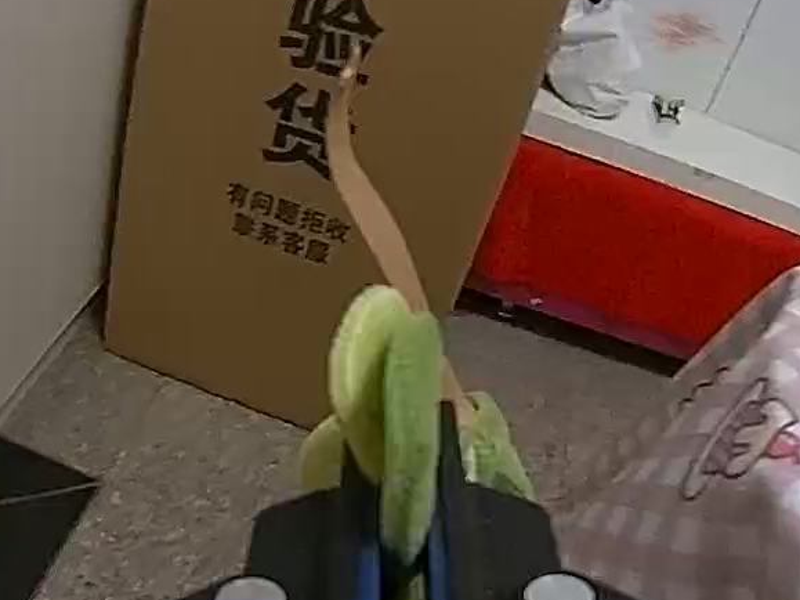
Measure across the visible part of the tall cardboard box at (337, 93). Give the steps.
Actual span ≈ 43.3 cm
Edge pixels: (141, 37), (514, 144)
Apparent span = √((514 − 141)² + (144 − 37)²) = 388 px
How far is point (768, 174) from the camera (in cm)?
138.4
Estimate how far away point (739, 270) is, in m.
1.321
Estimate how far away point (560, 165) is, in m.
1.294
